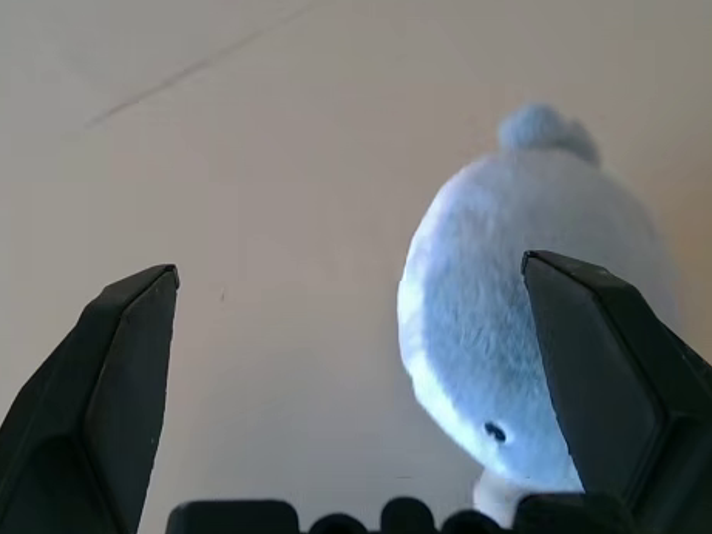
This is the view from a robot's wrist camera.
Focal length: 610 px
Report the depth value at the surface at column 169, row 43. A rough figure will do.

Depth: 0.34 m.

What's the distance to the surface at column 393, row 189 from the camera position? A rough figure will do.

About 0.25 m.

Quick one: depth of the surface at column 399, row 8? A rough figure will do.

0.33 m from the camera.

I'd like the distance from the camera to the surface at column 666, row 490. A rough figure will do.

The surface at column 666, row 490 sits about 0.08 m away.

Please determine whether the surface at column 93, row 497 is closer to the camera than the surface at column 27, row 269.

Yep

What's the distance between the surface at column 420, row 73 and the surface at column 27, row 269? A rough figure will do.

Best guess: 0.20 m.

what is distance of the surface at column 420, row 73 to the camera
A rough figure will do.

It's 0.29 m away.

